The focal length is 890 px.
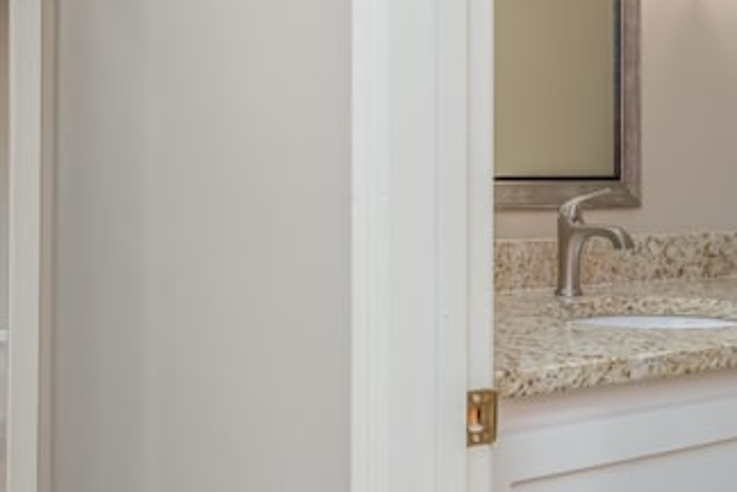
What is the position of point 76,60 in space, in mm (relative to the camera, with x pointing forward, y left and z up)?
(2113, 697, 444)

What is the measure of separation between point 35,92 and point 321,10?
1.65 m

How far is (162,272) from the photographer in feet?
4.80

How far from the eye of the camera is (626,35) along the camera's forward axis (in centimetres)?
206

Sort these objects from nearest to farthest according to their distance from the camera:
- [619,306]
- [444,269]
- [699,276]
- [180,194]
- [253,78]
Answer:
1. [444,269]
2. [253,78]
3. [180,194]
4. [619,306]
5. [699,276]

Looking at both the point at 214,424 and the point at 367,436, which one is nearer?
the point at 367,436

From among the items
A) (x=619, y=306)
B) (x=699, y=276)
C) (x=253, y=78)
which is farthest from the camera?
(x=699, y=276)

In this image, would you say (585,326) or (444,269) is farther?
(585,326)

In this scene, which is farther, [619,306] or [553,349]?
[619,306]

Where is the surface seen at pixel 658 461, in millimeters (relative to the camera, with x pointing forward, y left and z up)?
(1196, -387, -285)

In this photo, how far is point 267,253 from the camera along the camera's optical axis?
107cm

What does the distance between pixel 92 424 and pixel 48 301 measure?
541 mm

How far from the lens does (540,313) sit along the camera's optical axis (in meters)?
1.62

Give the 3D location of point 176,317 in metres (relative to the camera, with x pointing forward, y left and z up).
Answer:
(1.40, 0.30, -0.11)

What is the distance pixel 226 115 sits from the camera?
3.87ft

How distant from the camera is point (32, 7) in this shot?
233 cm

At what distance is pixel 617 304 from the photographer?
1.81 meters

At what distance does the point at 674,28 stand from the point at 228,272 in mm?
1451

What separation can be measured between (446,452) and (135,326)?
93cm

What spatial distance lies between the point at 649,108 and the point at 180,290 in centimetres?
127

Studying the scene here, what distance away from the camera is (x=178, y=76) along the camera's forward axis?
1374 millimetres

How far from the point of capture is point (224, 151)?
119 centimetres

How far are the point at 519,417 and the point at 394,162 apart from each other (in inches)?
16.1
